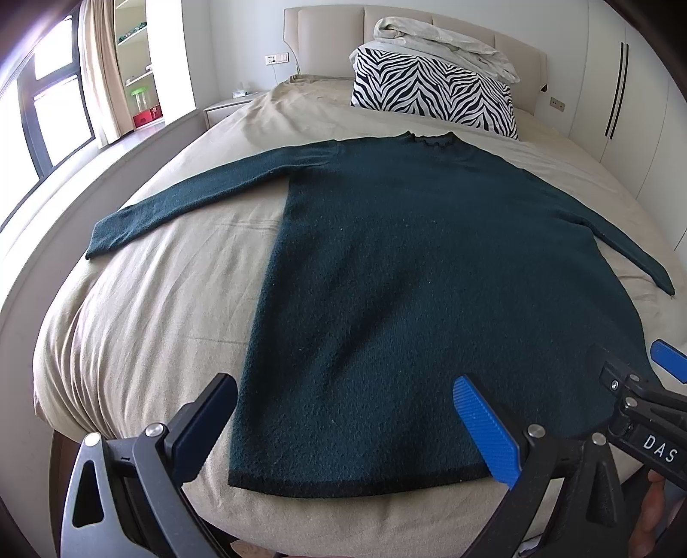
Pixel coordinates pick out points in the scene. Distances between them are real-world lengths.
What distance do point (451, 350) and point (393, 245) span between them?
116 millimetres

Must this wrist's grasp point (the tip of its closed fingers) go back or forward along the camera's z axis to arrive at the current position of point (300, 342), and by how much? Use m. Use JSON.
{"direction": "forward", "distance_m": 0.054}

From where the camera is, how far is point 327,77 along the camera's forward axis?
1.27 metres

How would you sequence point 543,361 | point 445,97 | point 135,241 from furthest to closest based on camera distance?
point 445,97, point 135,241, point 543,361

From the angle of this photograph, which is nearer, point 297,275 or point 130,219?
point 297,275

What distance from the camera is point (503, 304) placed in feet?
0.66

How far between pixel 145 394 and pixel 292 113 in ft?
2.48

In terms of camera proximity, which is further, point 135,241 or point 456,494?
point 135,241

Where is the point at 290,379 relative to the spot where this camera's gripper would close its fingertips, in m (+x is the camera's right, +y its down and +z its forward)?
(-0.035, 0.020, 0.037)

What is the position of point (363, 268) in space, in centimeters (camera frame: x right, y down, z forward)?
(1.7, -2.6, 22.8)

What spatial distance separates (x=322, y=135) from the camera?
465 millimetres

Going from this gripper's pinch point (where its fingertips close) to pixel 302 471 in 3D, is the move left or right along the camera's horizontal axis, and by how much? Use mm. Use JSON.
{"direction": "left", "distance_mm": 24}

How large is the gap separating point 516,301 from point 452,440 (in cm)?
13.7

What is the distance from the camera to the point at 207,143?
0.48 m

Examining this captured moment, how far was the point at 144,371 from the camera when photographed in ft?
0.55

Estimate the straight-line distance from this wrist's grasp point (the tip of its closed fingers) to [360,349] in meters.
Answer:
0.05

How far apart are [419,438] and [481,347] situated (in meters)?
0.08

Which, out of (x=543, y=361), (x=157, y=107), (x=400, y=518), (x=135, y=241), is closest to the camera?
(x=400, y=518)

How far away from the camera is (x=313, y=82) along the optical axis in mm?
1204

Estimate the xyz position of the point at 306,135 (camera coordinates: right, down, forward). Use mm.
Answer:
(-74, -331, 465)

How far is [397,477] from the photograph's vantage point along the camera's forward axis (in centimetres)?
12.7

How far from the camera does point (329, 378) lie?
0.17 m

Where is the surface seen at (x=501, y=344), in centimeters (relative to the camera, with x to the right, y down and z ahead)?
(12.2, 3.6, 17.6)

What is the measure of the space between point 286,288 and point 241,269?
2.10 inches

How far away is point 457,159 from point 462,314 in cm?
34.8

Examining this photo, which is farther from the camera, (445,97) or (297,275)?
(445,97)

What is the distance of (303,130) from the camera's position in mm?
489
